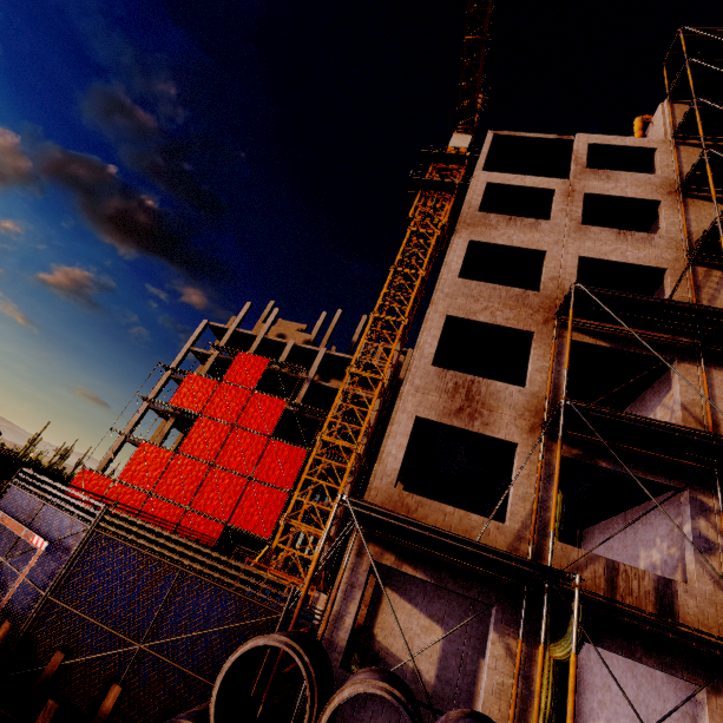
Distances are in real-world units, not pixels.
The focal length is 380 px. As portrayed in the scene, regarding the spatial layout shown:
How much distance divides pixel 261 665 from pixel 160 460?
3436cm

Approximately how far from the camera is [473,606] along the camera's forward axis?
15.0 m

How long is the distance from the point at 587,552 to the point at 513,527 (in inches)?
63.6

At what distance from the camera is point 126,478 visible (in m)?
34.4

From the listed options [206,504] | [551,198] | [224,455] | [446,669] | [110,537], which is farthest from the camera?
[224,455]

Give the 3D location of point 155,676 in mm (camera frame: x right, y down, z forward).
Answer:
(-3098, 4738, 5657)

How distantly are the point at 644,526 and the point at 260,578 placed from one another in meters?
16.1

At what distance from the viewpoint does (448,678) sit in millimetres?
13831

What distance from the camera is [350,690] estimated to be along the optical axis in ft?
13.8

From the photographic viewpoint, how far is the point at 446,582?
28.6 feet

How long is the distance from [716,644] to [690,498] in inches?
148

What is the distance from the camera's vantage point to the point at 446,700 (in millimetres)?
13515

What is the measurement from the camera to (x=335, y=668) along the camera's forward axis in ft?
26.4

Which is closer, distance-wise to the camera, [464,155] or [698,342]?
[698,342]

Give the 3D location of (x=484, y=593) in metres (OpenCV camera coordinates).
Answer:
(2.79, 5.29, 8.51)

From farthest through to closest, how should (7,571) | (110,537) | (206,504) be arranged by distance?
1. (206,504)
2. (7,571)
3. (110,537)

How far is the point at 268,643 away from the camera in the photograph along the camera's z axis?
14.7 ft

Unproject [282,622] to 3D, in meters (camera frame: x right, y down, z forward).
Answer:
(-1.22, 4.04, 5.81)

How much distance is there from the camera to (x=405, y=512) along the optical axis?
964 centimetres

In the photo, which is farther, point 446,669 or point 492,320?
point 446,669

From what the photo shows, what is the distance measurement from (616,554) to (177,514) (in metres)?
31.8

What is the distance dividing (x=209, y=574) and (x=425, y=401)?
51.6 feet

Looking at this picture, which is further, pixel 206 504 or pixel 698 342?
pixel 206 504
